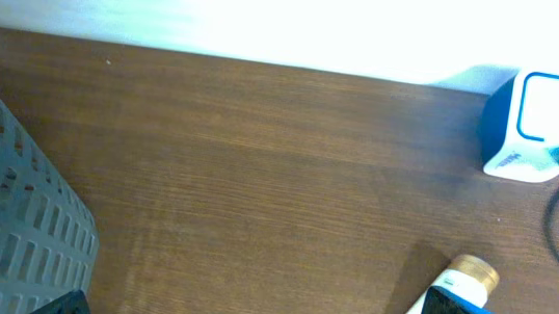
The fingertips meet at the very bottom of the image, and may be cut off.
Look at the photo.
Q1. How far is the grey slatted basket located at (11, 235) displaced sideways from the gripper fingers? [cm]
A1. 16.3 centimetres to the left.

Q2. Tell me how much farther the gripper must advance to line up with the grey slatted basket. [cm]
A2. 11.4 centimetres.

